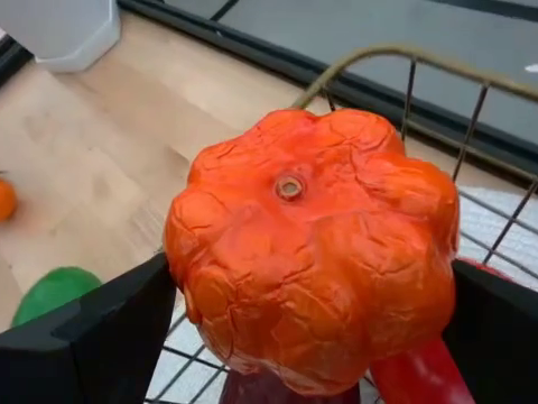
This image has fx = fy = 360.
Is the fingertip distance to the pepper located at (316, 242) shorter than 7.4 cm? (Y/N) Y
